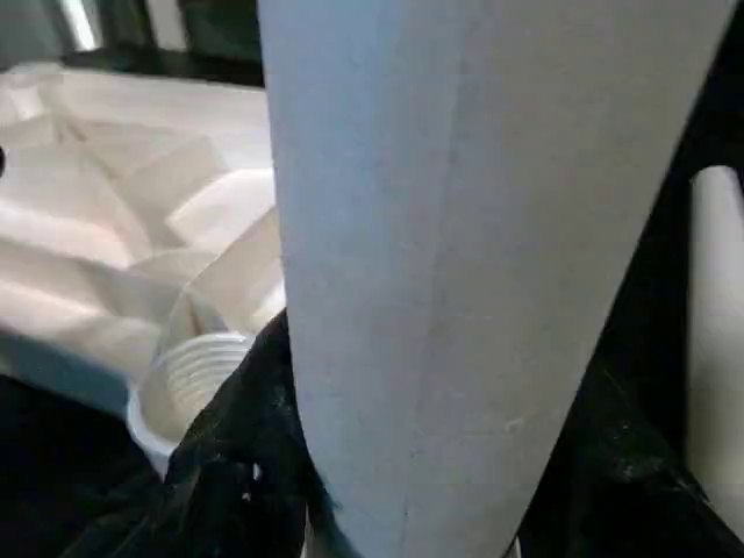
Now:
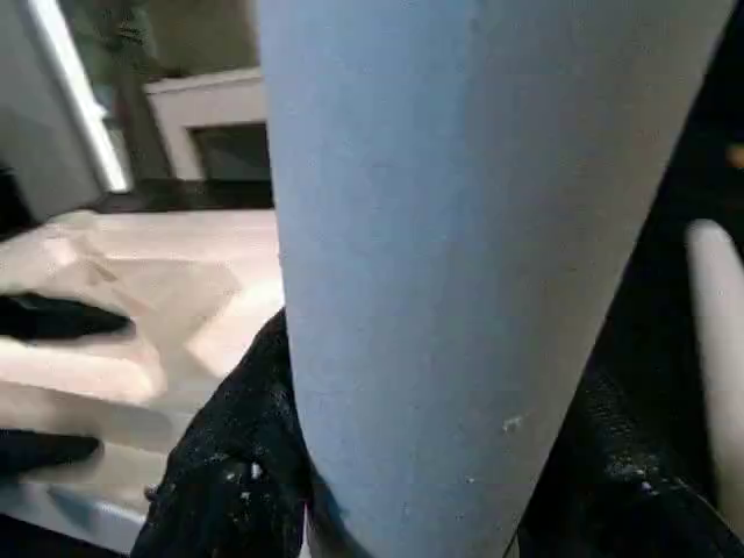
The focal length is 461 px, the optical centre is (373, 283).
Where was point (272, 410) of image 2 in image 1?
on the gripper
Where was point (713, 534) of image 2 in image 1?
on the gripper
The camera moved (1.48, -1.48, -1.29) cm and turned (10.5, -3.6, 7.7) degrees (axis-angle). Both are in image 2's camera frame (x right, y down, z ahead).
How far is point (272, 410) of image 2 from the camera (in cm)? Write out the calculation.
Same point in image 1: it moves with the camera, so can't triangulate
Depth ≈ 7.2 cm
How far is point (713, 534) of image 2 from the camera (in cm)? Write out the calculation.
Same point in image 1: it moves with the camera, so can't triangulate
Depth ≈ 5.5 cm
